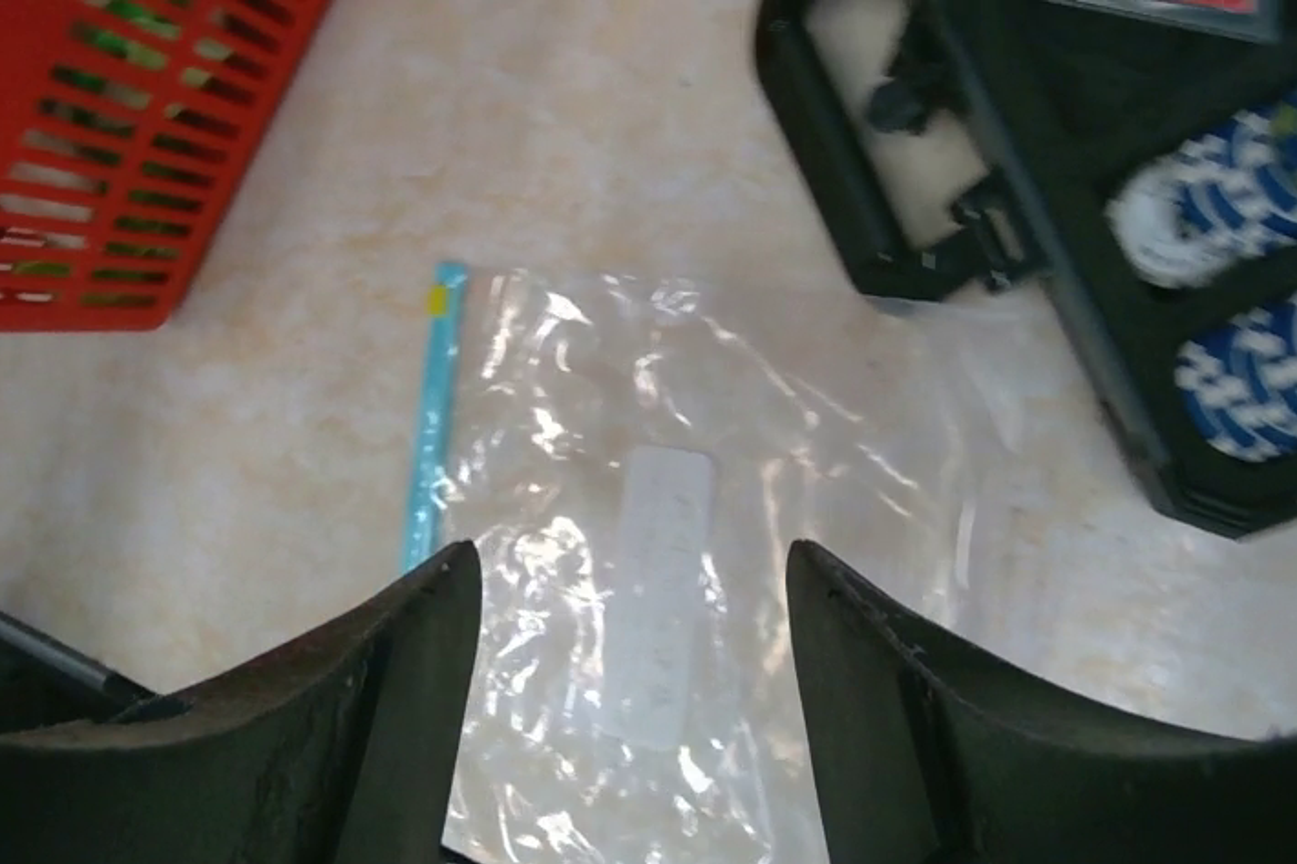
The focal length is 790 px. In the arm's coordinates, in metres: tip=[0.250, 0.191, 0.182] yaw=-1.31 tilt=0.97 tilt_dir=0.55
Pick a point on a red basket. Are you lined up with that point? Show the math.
Red basket: at (81, 108)
Where the gripper would land if lowered straight down: (808, 513)
Error right in the image ≈ -0.265 m
Error up in the image ≈ 0.159 m
Image right, in the arm's axes = (cos(yaw), sin(yaw)) = (cos(-1.31), sin(-1.31)) = (0.258, -0.966)
Image up, in the arm's axes = (-sin(yaw), cos(yaw)) = (0.966, 0.258)
Move = error right * image right + error up * image up = -0.265 * (0.258, -0.966) + 0.159 * (0.966, 0.258) = (0.085, 0.297) m
New position = tip + move = (0.250, 0.191) + (0.085, 0.297) = (0.335, 0.488) m
Length of the move = sqrt(0.085^2 + 0.297^2) = 0.309 m
Lined up (within 0.02 m)? 0.309 >= 0.02, so no
